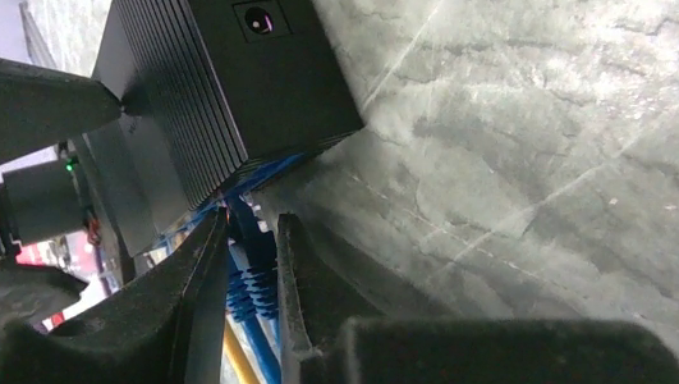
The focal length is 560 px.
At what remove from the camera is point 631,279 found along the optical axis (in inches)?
3.13

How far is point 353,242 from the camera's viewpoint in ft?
0.444

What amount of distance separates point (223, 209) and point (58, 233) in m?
0.331

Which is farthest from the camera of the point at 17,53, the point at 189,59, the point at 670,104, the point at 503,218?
the point at 17,53

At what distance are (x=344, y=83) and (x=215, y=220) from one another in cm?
4.5

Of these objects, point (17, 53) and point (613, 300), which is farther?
point (17, 53)

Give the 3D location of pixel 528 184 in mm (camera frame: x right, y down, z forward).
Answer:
(28, -1, 88)

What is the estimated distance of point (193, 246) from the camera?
11.1 centimetres

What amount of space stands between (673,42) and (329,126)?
2.46 inches

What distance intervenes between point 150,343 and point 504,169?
60 mm

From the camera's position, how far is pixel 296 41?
115mm

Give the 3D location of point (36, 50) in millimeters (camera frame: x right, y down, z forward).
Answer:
(-333, -155, 566)

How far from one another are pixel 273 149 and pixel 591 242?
5.7 centimetres

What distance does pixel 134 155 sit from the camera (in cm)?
18.0

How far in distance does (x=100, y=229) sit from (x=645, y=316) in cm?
40.5

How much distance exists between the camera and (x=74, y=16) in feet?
1.148

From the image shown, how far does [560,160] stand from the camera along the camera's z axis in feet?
0.271

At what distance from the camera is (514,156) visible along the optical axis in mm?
89

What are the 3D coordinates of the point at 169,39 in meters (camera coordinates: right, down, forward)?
(-0.039, -0.035, 0.122)

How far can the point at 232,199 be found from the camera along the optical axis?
0.145 m

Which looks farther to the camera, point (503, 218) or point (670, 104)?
point (503, 218)

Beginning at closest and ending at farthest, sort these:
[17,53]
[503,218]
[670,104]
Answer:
[670,104]
[503,218]
[17,53]

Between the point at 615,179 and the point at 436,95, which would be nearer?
the point at 615,179
